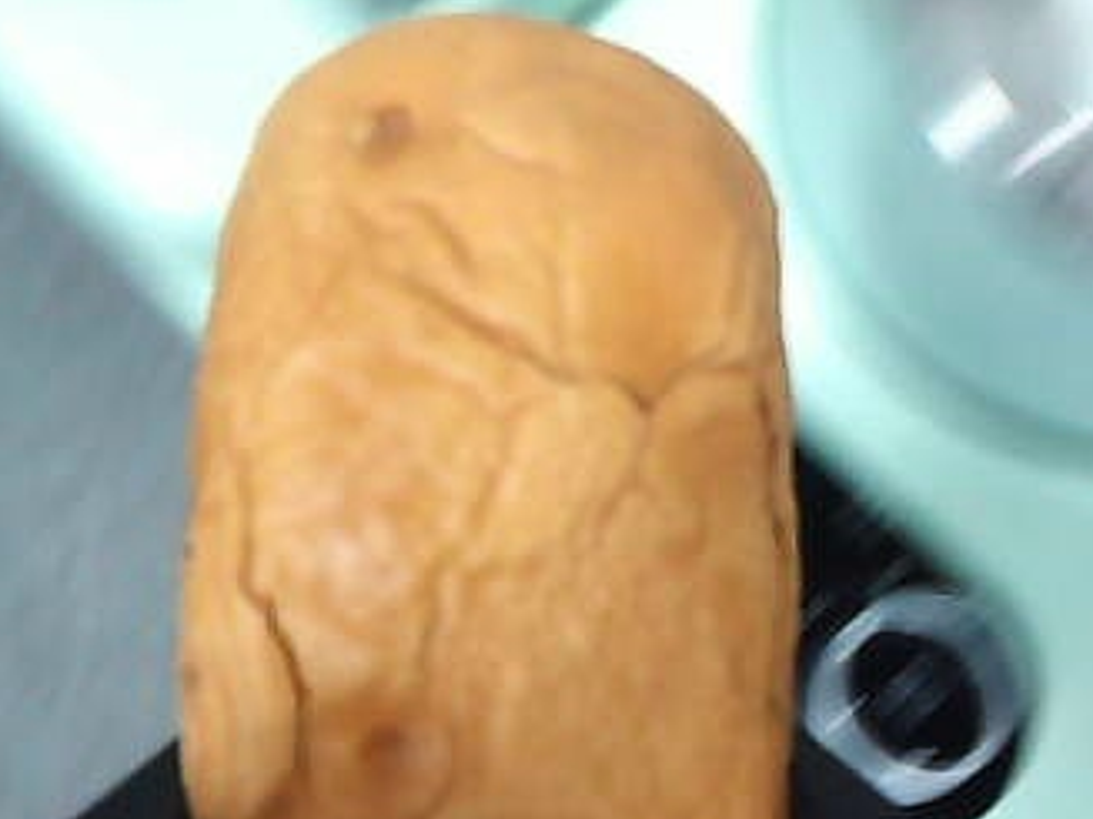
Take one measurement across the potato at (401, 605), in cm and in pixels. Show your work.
Physical size ≈ 4.4 cm
Opposite edges: (182, 605), (797, 605)
Apparent size = 797 − 182 = 615 px
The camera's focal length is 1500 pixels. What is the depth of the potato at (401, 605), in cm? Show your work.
Depth = focal length × physical size / apparent size = 1500 × 4.4 / 615 = 10.7 cm
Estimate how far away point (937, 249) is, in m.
0.241
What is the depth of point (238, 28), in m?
0.271
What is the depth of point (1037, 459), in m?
0.285
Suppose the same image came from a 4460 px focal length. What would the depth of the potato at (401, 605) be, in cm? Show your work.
Depth = focal length × physical size / apparent size = 4460 × 4.4 / 615 = 31.9 cm
